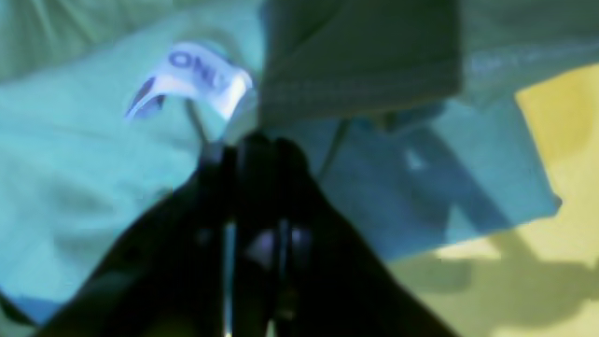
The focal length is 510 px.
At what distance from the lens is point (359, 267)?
8.3cm

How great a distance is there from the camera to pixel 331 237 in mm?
90

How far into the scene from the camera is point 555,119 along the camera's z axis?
6.63 inches

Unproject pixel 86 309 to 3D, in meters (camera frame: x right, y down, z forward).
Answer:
(-0.031, 0.021, 0.070)

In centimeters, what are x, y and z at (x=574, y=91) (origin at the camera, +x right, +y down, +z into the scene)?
(8.3, -2.3, 16.8)

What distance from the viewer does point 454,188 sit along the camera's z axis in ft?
0.54

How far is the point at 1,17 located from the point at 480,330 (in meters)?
0.19

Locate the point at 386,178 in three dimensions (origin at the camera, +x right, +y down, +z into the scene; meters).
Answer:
(0.026, 0.004, 0.159)

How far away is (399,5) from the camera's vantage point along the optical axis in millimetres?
156

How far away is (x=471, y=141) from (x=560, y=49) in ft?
0.11

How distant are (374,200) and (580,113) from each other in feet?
0.23

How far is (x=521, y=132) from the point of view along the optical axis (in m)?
0.17

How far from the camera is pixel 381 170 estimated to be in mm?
159

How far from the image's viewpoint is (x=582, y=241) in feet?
0.55

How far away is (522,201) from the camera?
0.544 feet

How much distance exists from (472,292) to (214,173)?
0.349ft
